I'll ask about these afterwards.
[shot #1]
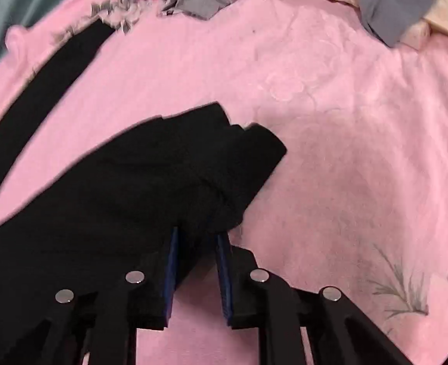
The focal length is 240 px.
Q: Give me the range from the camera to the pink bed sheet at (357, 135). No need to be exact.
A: 132 mm from the camera.
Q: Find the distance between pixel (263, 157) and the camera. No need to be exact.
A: Looks like 134 mm.
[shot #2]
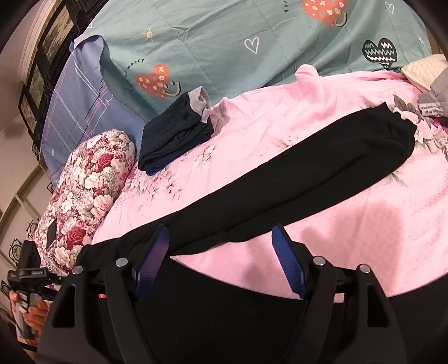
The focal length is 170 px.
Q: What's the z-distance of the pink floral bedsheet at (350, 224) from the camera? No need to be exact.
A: Approximately 144 mm.
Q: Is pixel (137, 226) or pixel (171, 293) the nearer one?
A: Pretty sure it's pixel (171, 293).
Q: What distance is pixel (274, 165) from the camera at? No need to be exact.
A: Approximately 234 mm.
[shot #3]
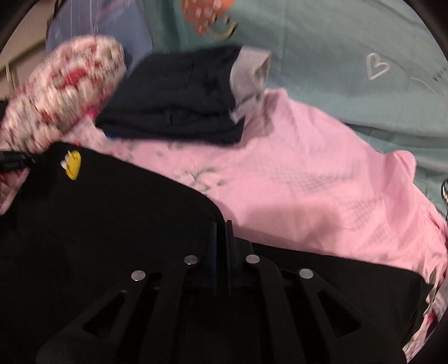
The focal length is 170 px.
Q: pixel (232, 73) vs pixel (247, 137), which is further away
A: It would be pixel (247, 137).
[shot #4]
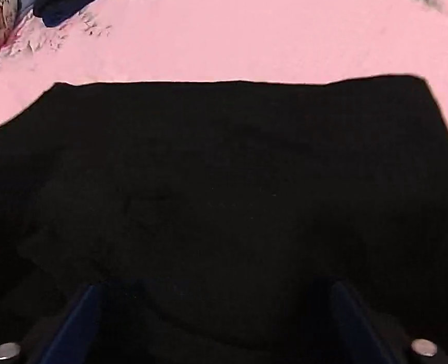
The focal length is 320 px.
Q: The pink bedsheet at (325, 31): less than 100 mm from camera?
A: no
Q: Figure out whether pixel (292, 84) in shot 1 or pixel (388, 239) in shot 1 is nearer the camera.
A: pixel (388, 239) in shot 1
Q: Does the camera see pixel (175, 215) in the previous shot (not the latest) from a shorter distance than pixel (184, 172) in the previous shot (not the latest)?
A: yes
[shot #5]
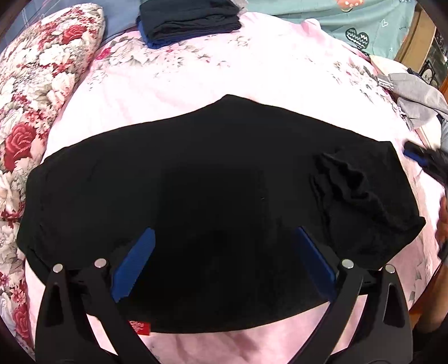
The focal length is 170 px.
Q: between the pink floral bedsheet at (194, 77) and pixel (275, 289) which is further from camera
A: That would be the pink floral bedsheet at (194, 77).
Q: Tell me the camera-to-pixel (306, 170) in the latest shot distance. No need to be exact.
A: Looks like 176 mm.
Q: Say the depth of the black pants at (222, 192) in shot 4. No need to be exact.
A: Approximately 150 mm.
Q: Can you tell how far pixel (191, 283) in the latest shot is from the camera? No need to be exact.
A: Estimated at 121 mm.
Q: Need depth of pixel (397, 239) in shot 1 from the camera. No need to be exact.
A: I'd say 99 mm.
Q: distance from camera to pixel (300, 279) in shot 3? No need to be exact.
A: The depth is 61 mm.
